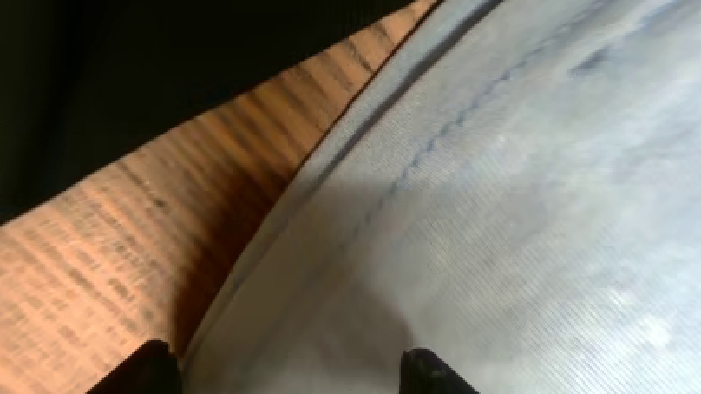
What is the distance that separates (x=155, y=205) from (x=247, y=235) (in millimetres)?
16

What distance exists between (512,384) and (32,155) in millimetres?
90

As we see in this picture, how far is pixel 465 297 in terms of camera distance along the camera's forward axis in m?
0.10

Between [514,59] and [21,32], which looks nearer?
[21,32]

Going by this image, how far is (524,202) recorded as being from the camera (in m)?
0.10

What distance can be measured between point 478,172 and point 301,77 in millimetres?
32

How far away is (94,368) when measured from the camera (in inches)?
3.93

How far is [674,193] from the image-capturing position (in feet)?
0.32

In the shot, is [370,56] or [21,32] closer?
[21,32]

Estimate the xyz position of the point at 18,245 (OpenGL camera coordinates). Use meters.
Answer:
(-0.057, -0.008, -0.091)

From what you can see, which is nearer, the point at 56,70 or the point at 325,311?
the point at 56,70

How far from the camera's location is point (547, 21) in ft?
0.28

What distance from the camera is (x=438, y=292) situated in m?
0.10

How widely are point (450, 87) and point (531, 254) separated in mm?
33

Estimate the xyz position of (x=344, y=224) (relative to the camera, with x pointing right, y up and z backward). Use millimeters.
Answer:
(-1, -5, -95)

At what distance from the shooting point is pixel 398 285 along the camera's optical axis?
0.326ft

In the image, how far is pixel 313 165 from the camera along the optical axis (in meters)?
0.09

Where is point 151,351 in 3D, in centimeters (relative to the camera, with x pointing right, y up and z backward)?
(-3.1, -2.4, -8.6)

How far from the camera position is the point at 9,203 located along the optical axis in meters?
0.08

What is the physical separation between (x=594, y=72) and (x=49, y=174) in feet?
0.27
